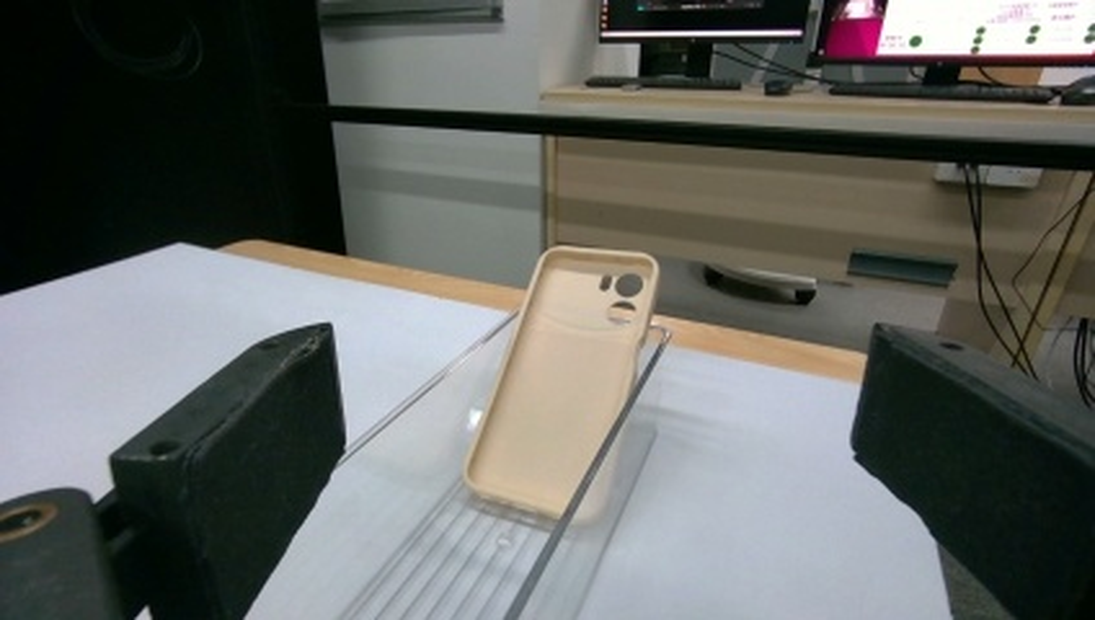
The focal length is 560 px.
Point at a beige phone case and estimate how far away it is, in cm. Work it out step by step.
Pixel: (572, 355)
Endpoints: (519, 506), (611, 251)
Apparent size = √((611 - 519)² + (506 - 251)²) = 271 px
Real size ≈ 16.8 cm
Distance from the camera = focal length · real size / apparent size = 560 · 16.8 / 271 = 34.7 cm
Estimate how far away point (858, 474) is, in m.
0.322
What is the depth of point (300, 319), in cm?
51.3
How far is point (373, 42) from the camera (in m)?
1.607
